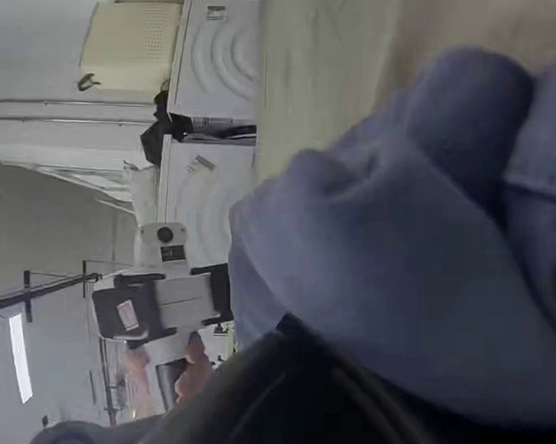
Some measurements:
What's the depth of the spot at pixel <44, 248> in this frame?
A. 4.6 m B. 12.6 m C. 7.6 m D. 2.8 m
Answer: A.
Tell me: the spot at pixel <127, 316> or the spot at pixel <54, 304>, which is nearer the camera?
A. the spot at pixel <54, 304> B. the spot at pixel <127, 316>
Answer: B.
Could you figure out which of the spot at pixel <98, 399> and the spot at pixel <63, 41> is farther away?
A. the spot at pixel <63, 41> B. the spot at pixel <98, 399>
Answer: B.
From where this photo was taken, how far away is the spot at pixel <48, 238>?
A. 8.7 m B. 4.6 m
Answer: B.
